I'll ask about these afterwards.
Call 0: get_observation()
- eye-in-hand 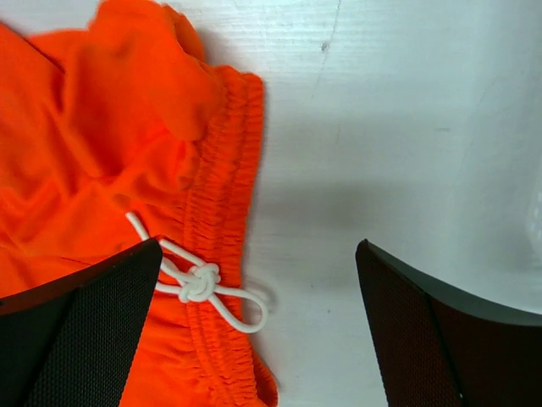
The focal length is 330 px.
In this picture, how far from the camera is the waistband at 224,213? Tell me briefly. The camera is 24.3 cm from the waistband at 224,213.
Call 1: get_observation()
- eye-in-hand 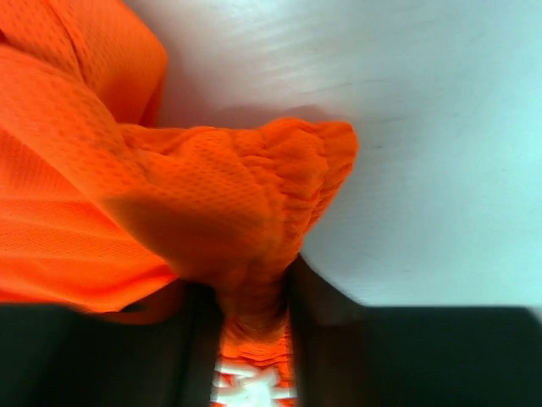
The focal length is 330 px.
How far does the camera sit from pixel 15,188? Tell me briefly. Its depth is about 10.4 cm.
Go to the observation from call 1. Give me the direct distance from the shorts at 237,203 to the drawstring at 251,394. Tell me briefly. That's roughly 13.3 cm.
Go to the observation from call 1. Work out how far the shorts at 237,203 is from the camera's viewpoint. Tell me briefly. 9.5 cm.
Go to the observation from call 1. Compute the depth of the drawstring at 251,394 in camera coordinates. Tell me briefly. Roughly 17.9 cm.
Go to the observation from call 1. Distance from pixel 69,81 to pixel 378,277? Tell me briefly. ~13.8 cm
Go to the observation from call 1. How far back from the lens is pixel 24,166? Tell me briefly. Looks like 10.2 cm.
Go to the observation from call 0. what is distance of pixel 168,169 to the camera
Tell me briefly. It's roughly 22.7 cm from the lens.
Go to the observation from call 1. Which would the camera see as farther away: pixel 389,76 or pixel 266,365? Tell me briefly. Pixel 266,365 lies farther out.
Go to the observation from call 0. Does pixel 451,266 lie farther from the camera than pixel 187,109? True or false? True.
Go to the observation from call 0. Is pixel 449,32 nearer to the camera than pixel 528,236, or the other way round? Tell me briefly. That's pixel 449,32.
